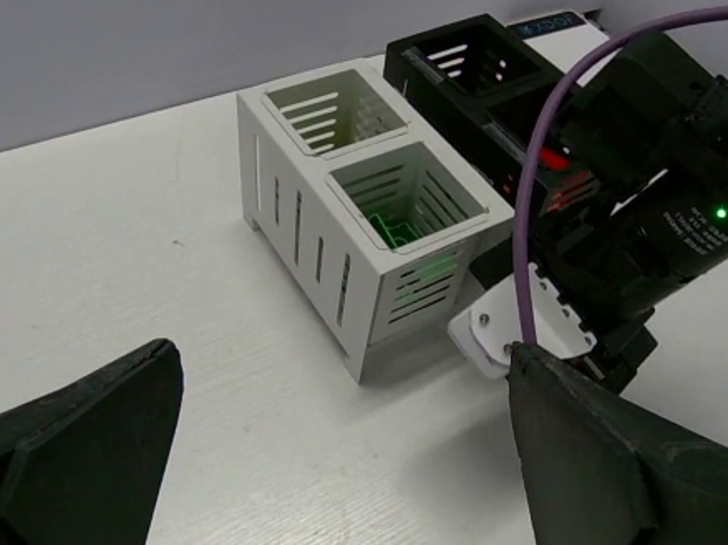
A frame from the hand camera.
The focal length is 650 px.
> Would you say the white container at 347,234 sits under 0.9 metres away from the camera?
Yes
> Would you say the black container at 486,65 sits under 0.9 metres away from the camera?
Yes
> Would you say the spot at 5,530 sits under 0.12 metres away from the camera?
Yes
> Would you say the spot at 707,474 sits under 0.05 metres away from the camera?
No
